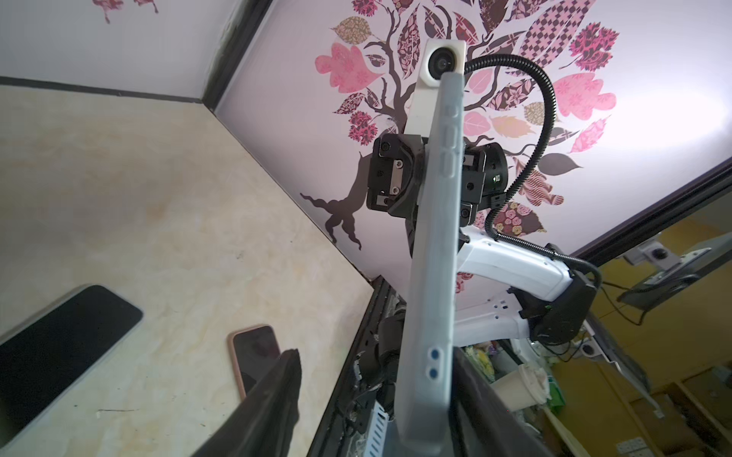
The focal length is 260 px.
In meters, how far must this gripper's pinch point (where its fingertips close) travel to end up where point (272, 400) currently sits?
0.04

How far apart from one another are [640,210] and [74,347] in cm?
108.1

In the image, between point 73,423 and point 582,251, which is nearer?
point 73,423

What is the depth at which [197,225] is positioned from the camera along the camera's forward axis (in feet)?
1.59

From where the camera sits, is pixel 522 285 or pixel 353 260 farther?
pixel 353 260

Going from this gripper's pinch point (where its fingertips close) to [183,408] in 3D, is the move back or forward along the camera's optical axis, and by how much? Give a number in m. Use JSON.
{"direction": "forward", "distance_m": 0.220}

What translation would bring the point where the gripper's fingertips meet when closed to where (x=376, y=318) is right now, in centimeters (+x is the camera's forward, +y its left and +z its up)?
(58.3, -2.0, -19.7)

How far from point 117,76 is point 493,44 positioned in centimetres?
86.6

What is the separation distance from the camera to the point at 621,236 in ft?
2.18

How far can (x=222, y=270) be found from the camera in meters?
0.46

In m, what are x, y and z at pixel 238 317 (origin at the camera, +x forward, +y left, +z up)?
(0.433, 0.220, -0.156)

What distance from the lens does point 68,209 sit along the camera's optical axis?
35.7 centimetres

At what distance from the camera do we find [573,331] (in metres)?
0.38

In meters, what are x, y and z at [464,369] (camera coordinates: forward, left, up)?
(0.079, -0.030, -0.044)

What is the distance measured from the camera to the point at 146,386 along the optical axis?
305 mm

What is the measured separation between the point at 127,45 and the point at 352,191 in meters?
0.59

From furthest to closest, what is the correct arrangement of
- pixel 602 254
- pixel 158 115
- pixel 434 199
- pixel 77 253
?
pixel 602 254 → pixel 158 115 → pixel 77 253 → pixel 434 199

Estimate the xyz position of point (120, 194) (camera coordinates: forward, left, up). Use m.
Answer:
(0.418, 0.406, 0.037)

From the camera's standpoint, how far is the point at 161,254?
40.6 cm

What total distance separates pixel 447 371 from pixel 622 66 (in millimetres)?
830

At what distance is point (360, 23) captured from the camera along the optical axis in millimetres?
672

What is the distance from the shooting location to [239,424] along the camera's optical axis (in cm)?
6.0

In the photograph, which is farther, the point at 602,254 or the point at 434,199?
the point at 602,254

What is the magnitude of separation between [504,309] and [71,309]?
1.931ft

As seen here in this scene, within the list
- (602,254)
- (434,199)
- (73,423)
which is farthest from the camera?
(602,254)

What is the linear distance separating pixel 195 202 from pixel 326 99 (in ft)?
1.43

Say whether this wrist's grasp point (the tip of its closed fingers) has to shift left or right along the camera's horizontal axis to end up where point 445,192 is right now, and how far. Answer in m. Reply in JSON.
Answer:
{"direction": "right", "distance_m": 0.028}
